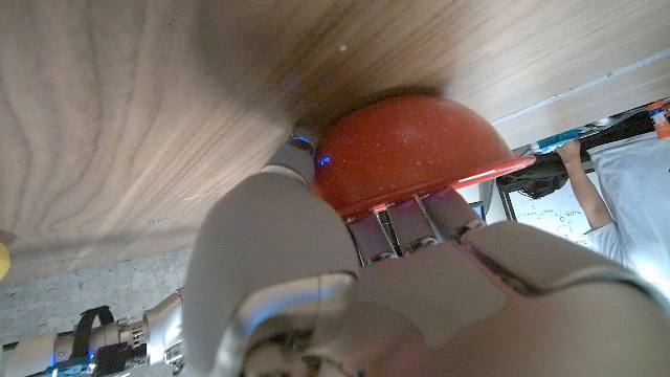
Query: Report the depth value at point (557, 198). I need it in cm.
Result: 148
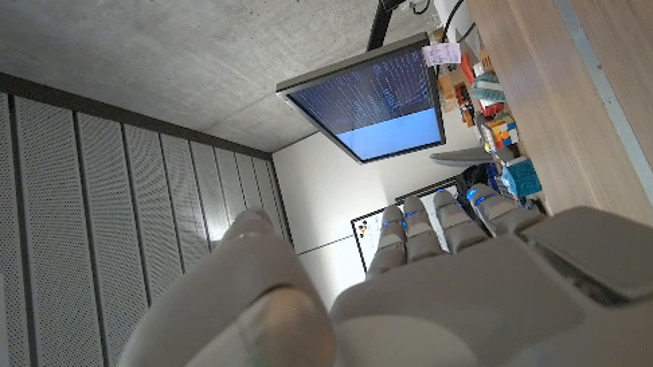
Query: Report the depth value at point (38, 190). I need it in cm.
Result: 128
